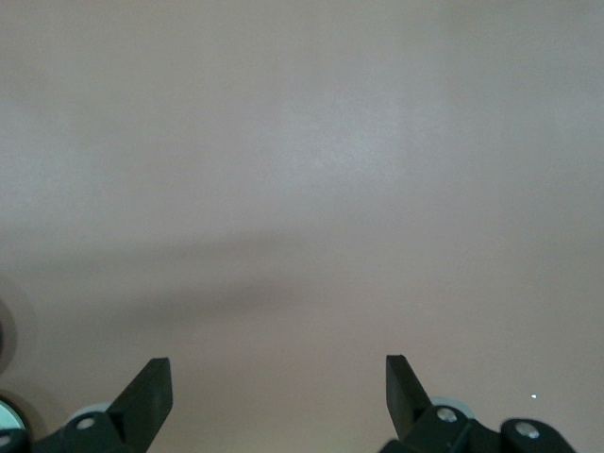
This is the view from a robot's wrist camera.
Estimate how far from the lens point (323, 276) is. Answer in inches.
24.9 in
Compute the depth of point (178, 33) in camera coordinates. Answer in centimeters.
58.0 cm
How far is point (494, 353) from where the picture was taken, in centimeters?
66.1 cm
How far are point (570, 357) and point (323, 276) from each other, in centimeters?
48.6 cm
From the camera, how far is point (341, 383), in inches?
25.8 in
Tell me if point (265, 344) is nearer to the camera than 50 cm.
No
